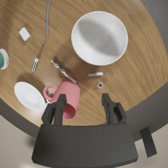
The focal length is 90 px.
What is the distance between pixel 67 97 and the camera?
22.1 centimetres

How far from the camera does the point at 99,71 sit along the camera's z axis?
0.262 m

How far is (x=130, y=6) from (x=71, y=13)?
0.170m

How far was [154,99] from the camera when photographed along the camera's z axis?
1.427 metres

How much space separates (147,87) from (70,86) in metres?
0.303

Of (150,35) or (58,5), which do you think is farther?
(150,35)

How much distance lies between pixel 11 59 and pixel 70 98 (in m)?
0.288

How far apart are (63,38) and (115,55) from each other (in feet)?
0.482

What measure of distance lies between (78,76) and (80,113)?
0.625 feet

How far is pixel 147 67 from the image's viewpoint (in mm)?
239

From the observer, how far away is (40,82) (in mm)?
294

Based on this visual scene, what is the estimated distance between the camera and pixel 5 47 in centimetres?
21.3

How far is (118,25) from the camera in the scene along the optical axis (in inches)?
6.11

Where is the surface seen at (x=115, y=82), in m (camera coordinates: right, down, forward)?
(0.108, -0.006, 0.280)

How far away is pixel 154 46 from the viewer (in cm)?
19.6

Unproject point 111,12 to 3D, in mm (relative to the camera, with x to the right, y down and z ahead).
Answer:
(72, -190, 164)

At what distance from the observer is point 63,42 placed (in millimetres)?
218

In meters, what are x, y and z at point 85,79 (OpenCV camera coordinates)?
(0.005, -0.015, 0.279)

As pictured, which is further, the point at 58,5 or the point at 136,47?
the point at 136,47

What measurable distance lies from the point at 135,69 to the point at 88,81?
0.168 meters
